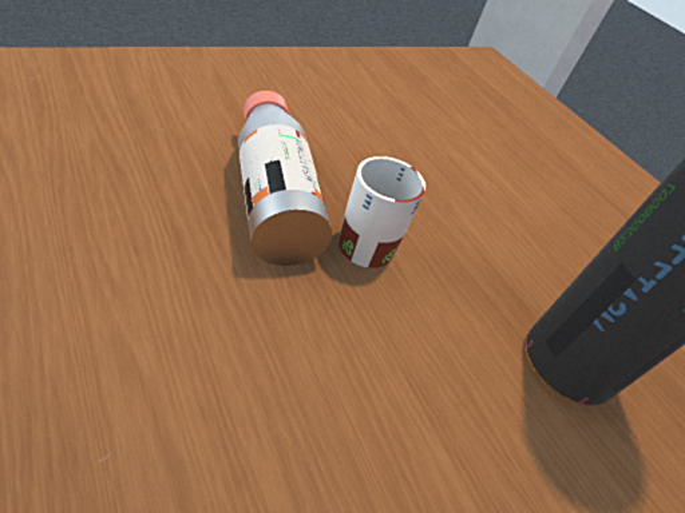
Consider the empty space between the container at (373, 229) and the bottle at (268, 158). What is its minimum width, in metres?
0.012
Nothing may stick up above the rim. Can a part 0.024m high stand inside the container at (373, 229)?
yes
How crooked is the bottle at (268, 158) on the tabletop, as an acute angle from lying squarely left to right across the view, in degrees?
77
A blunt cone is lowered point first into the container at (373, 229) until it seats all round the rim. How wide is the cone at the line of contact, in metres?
0.035
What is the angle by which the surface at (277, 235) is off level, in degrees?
90
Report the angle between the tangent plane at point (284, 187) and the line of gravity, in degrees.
77
